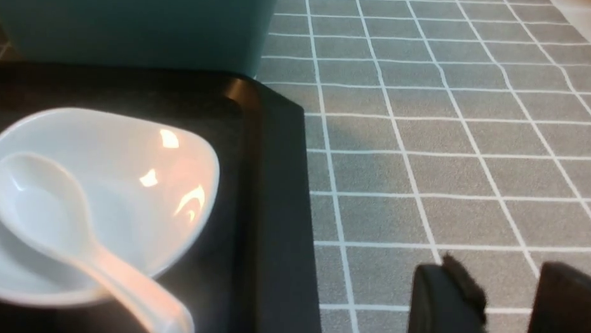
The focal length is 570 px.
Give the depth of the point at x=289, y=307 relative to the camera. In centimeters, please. 24.5
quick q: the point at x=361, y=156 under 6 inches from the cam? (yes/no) no
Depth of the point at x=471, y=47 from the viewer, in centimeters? 48.7
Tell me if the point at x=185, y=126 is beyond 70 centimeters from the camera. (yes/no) no
